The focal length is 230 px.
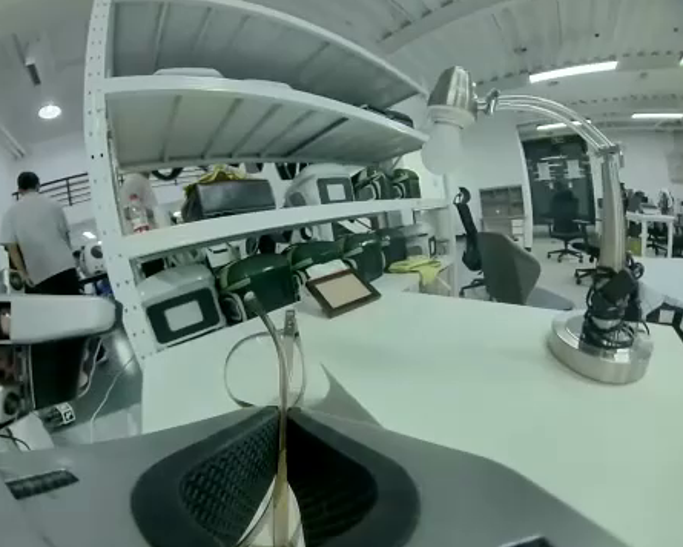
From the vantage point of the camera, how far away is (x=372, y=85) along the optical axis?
1.343m

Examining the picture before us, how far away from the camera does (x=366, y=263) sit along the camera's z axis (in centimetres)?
119.3

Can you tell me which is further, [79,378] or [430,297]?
[430,297]

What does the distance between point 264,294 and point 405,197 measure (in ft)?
3.801

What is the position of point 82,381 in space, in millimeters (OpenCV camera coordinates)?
(-203, 87, 101)

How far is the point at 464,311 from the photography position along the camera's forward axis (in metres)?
0.447

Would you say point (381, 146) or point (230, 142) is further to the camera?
point (381, 146)

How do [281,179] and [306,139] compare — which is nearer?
[306,139]

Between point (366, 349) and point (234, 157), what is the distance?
1.191 meters

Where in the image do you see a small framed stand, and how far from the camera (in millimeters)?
[341,288], 560 millimeters

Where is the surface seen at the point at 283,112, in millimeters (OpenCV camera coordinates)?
(-199, -632, 794)

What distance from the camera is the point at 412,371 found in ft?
0.959

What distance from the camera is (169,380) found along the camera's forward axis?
0.292 metres

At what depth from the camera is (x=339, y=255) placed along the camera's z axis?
1.091 meters

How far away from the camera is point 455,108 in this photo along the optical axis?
0.737ft

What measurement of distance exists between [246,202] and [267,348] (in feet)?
1.507

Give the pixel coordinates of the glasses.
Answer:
[281,498]

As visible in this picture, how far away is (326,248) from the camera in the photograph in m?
1.040

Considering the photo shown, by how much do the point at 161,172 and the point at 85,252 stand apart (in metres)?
2.053
